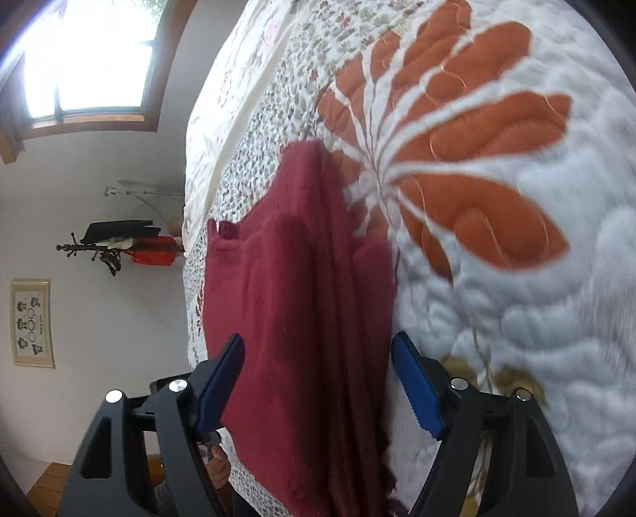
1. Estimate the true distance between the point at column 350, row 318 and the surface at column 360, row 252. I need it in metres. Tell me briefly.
Somewhere around 0.03 m.
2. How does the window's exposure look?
Bright and overexposed
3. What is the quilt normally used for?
Bedding
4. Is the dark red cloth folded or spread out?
Folded
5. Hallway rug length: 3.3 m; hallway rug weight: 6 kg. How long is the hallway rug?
The hallway rug is 3.3 m long.
